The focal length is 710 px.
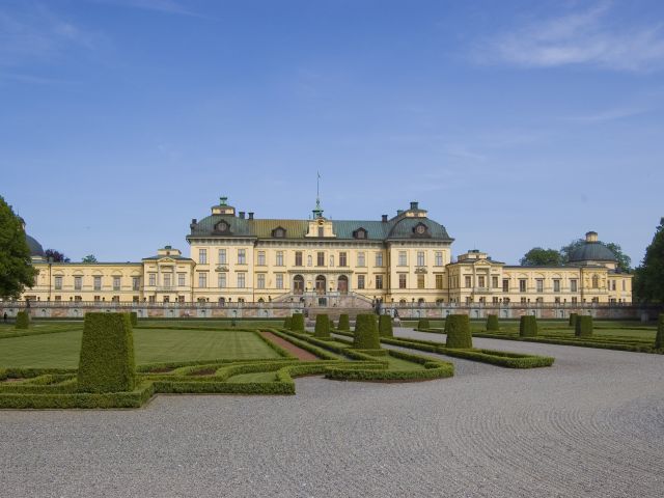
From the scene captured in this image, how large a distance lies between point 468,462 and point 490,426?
2.14 m

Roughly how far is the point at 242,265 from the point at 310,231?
7.89m

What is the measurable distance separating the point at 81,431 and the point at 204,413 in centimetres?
205

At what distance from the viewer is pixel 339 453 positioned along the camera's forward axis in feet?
27.2

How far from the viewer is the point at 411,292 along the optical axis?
71812 mm

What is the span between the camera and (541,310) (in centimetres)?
6712

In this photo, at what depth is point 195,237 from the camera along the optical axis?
2734 inches

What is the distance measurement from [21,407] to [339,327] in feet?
96.3

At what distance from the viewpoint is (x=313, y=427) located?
9.82 metres

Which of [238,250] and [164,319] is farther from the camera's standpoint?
[238,250]

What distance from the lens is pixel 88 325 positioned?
39.1ft

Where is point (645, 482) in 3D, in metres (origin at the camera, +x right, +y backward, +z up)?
(3.17, -7.15, -2.36)

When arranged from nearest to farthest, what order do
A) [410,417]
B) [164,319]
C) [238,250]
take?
[410,417] < [164,319] < [238,250]

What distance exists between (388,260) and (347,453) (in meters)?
64.7

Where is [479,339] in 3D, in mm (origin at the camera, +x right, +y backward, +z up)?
(7168, -34375, -4401)

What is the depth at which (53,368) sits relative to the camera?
15305 mm

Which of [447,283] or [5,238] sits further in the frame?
[447,283]

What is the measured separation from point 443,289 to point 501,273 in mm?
6047

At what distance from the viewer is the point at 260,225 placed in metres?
73.9

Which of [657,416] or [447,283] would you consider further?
[447,283]

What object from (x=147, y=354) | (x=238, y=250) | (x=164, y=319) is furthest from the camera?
(x=238, y=250)

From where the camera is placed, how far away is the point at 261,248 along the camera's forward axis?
71.8 meters

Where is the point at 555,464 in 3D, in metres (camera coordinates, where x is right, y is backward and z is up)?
(2.49, -7.90, -2.40)
